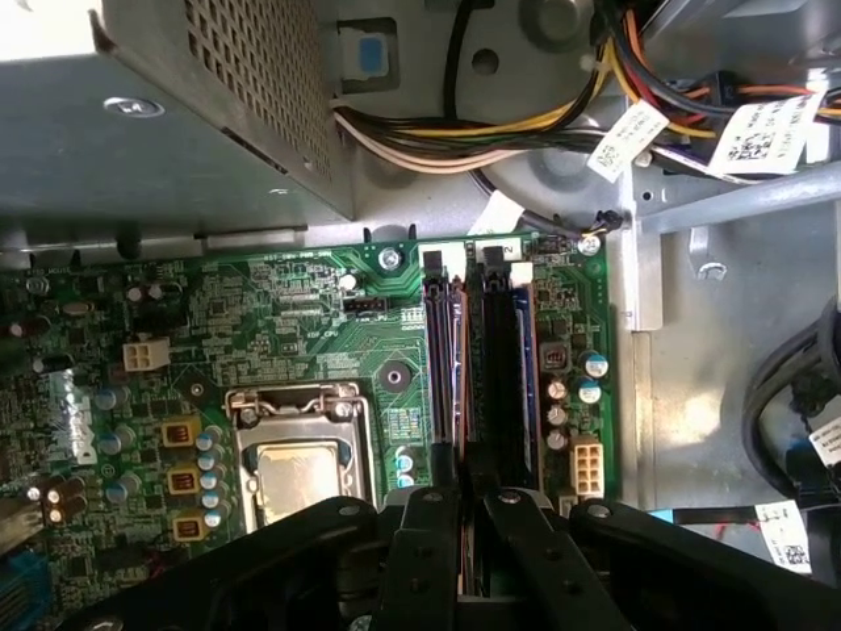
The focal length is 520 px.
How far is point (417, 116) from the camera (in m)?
0.192
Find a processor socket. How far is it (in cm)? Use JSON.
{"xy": [305, 452], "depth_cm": 19.2}
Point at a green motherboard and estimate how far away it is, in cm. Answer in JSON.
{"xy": [136, 367], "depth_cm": 18.7}
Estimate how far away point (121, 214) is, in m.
0.141
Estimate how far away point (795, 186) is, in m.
0.104
